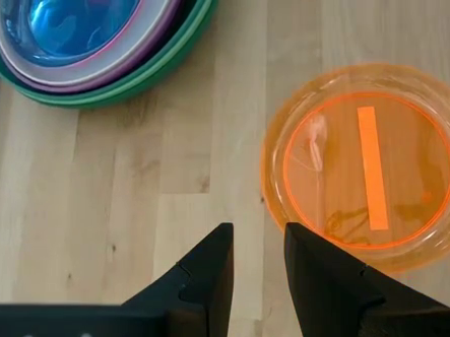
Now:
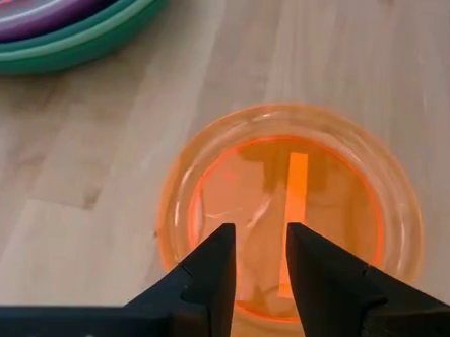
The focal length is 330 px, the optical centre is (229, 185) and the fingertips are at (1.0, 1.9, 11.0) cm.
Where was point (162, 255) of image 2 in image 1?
[272, 214]
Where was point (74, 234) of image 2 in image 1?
[200, 213]
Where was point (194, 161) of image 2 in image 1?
[279, 136]
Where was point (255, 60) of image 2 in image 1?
[306, 30]
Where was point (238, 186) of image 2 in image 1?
[318, 146]
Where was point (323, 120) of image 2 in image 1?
[383, 72]
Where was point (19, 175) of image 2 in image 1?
[145, 179]
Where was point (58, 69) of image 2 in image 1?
[149, 87]
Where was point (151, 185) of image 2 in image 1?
[248, 162]
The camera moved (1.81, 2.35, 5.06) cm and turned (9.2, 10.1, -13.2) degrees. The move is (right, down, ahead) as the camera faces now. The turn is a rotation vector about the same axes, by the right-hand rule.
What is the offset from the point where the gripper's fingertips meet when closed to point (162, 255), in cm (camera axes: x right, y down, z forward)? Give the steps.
Same point in image 1: (272, 214)
Lens distortion: small
With the camera's turn undone = (272, 214) rotated by (-9.2, -10.1, 13.2) degrees = (200, 271)
Shift in x = 200 - 162 = 38 px
Pixels from centre = 200 - 229 = -29 px
Depth = (focal length * move right - pixels from centre * move ahead) / shift = (330 * 1.81 - (-29) * 5.06) / 38 = (597.3 - (-146.74)) / 38 = 744.04 / 38 = 19.6 cm
Right of the camera = (x - centre x) * depth / focal length = (162 - 229) * 19.6 / 330 = -4.0 cm
Down from the camera = (y - centre y) * depth / focal length = (255 - 185) * 19.6 / 330 = 4.2 cm
Offset = (right, down, depth) - fingertips = (-4.0, 4.2, 19.6) - (1.0, 1.9, 11.0) = (-5.0, 2.3, 8.6) cm
Between the fingers? no
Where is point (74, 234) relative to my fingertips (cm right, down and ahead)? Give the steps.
Same point in image 1: (200, 213)
Lens distortion: small
With the camera's turn undone = (200, 213) rotated by (-9.2, -10.1, 13.2) degrees = (126, 254)
Shift in x = 126 - 74 = 52 px
Pixels from centre = 126 - 229 = -103 px
Depth = (focal length * move right - pixels from centre * move ahead) / shift = (330 * 1.81 - (-103) * 5.06) / 52 = (597.3 - (-521.18)) / 52 = 1118.48 / 52 = 21.5 cm
Right of the camera = (x - centre x) * depth / focal length = (74 - 229) * 21.5 / 330 = -10.1 cm
Down from the camera = (y - centre y) * depth / focal length = (234 - 185) * 21.5 / 330 = 3.2 cm
Offset = (right, down, depth) - fingertips = (-10.1, 3.2, 21.5) - (1.0, 1.9, 11.0) = (-11.1, 1.3, 10.5) cm
Between the fingers? no
